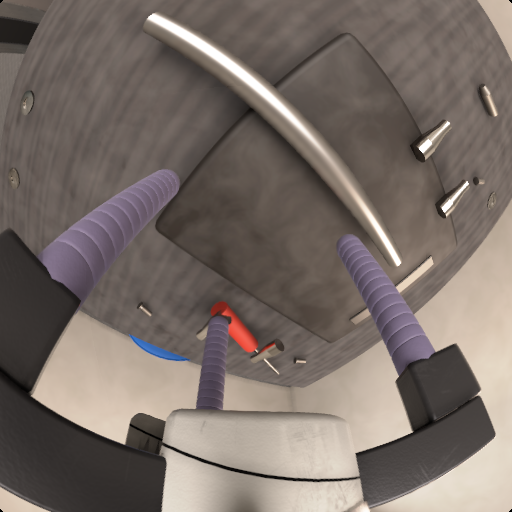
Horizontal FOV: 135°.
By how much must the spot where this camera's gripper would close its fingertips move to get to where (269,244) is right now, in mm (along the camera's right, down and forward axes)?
(23, -13, 112)

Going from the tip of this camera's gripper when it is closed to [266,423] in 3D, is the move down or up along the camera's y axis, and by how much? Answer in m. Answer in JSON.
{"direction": "down", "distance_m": 0.031}

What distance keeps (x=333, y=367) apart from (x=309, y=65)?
60.8 centimetres

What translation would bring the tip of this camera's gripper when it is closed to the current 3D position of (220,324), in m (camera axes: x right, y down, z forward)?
(-0.020, 0.053, 0.019)

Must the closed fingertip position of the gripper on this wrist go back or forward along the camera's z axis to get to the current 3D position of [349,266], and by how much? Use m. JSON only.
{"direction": "back", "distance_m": 0.030}

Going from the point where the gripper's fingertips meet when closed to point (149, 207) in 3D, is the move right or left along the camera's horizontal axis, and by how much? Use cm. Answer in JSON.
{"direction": "left", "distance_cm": 3.3}

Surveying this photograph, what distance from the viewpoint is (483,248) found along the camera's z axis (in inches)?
42.90

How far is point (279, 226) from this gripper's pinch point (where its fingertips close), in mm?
109

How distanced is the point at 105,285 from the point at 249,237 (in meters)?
0.267

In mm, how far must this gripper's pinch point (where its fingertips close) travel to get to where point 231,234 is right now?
107

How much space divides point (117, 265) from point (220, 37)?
1.081 ft

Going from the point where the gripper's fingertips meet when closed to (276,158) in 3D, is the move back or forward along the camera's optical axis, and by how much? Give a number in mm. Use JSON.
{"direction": "forward", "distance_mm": 57}

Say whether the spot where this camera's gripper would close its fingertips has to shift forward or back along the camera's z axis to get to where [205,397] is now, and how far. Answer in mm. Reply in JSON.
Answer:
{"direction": "back", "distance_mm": 32}

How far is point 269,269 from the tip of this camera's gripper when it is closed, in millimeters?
135

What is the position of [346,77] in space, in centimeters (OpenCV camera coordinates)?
(8.9, -17.5, 14.8)

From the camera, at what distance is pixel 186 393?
1577 millimetres

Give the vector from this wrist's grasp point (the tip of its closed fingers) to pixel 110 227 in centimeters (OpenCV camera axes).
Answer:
(-3.4, -0.8, -9.0)

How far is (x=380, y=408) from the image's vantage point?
1290 mm

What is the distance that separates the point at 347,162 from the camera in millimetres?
200

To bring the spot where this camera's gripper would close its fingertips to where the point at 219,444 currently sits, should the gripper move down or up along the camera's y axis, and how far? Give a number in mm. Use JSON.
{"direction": "down", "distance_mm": 33}
